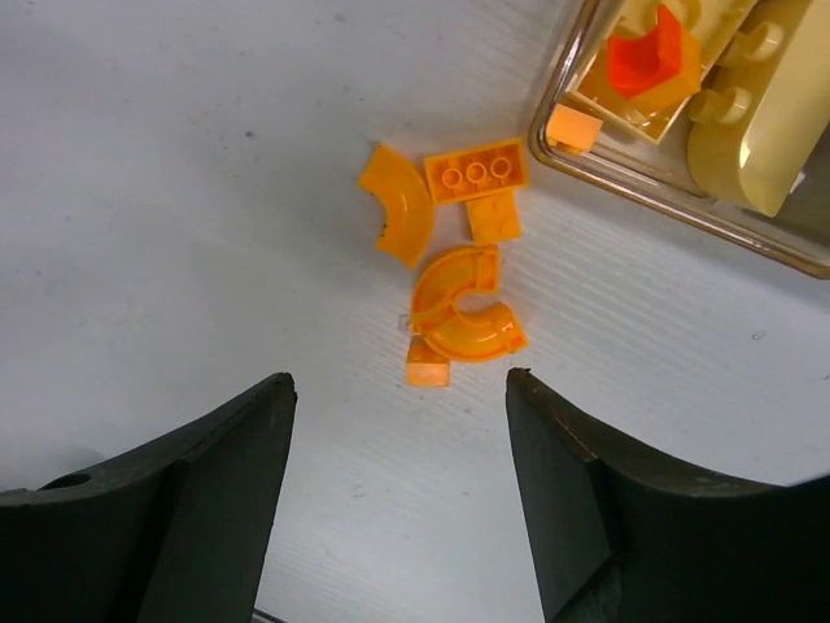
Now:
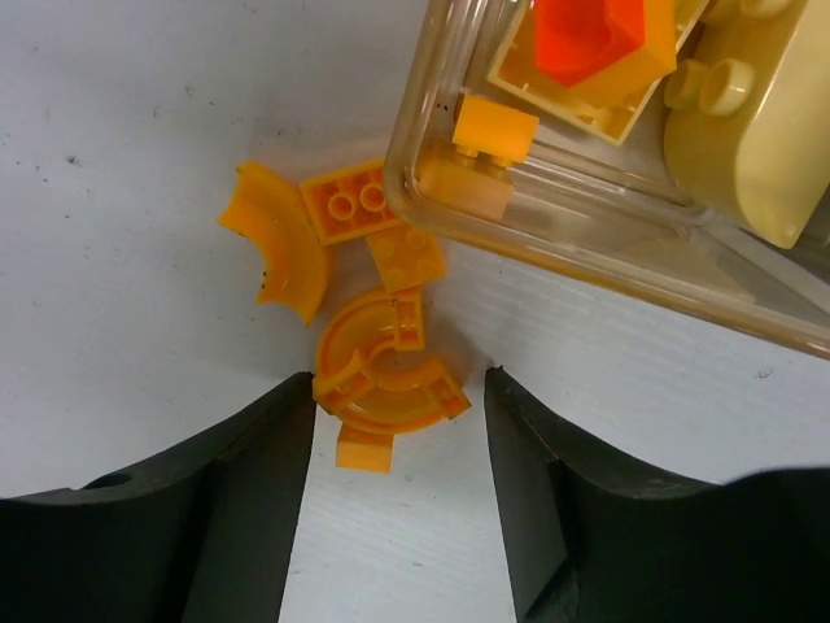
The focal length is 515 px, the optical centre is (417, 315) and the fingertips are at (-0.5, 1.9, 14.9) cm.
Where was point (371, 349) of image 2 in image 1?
[457, 291]
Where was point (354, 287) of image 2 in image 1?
[449, 242]
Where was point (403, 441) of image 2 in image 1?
[468, 376]
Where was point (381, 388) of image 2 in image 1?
[463, 322]
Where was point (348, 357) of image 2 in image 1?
[439, 295]
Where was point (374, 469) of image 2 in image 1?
[440, 386]
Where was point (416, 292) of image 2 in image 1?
[497, 249]
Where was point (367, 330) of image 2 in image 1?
[455, 276]
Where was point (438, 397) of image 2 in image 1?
[504, 336]
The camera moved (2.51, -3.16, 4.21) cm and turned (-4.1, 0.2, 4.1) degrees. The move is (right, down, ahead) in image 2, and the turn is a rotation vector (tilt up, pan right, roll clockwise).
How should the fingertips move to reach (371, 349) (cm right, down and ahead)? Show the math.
Same point in image 1: (457, 291)
Lens distortion: small
Without the rotation = (457, 291) rotated by (4.1, -0.2, -4.1) degrees = (452, 251)
Disparity in y = 251 - 349 = -98 px
Pixels from centre = 251 - 315 = -64 px
Depth = (focal length * move down - pixels from centre * move ahead) / disparity = (515 * (-3.16) - (-64) * 4.21) / (-98) = (-1627.4 - (-269.44)) / (-98) = -1357.96 / (-98) = 13.9 cm
Right of the camera = (x - centre x) * depth / focal length = (371 - 417) * 13.9 / 515 = -1.2 cm
Down from the camera = (y - centre y) * depth / focal length = (349 - 315) * 13.9 / 515 = 0.9 cm
From the fingertips = (right, down, depth) - fingertips = (-1.2, 0.9, 13.9) - (-0.5, 1.9, 14.9) = (-0.7, -1.0, -1.0) cm
Would the fingertips close on that exact spot? maybe
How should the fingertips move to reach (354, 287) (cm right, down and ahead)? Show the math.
Same point in image 1: (449, 242)
Lens distortion: small
Without the rotation = (449, 242) rotated by (4.1, -0.2, -4.1) degrees = (441, 202)
Disparity in x = 441 - 354 = 87 px
Pixels from centre = 441 - 417 = 24 px
Depth = (focal length * move right - pixels from centre * move ahead) / disparity = (515 * 2.51 - 24 * 4.21) / 87 = (1292.65 - 101.04) / 87 = 1191.61 / 87 = 13.7 cm
Right of the camera = (x - centre x) * depth / focal length = (354 - 417) * 13.7 / 515 = -1.7 cm
Down from the camera = (y - centre y) * depth / focal length = (287 - 315) * 13.7 / 515 = -0.7 cm
From the fingertips = (right, down, depth) - fingertips = (-1.7, -0.7, 13.7) - (-0.5, 1.9, 14.9) = (-1.2, -2.6, -1.2) cm
Would the fingertips close on that exact spot? no
